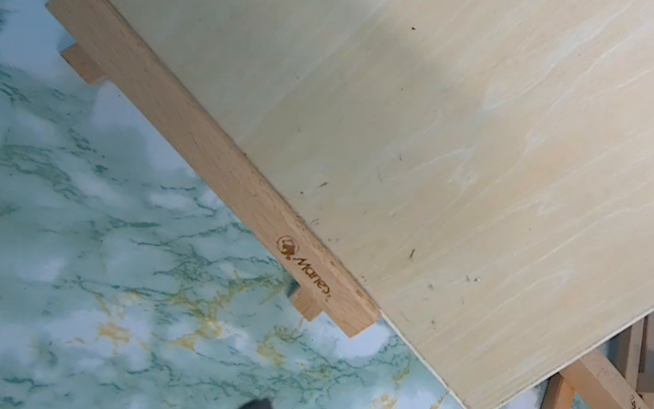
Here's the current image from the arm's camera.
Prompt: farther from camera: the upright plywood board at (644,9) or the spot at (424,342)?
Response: the spot at (424,342)

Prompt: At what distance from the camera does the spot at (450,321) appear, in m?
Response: 0.293 m

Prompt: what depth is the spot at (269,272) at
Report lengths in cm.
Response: 34.2 cm

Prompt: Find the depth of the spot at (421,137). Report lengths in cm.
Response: 25.8 cm

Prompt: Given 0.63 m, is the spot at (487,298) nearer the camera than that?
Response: yes

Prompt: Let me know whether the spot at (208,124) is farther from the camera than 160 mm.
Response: yes

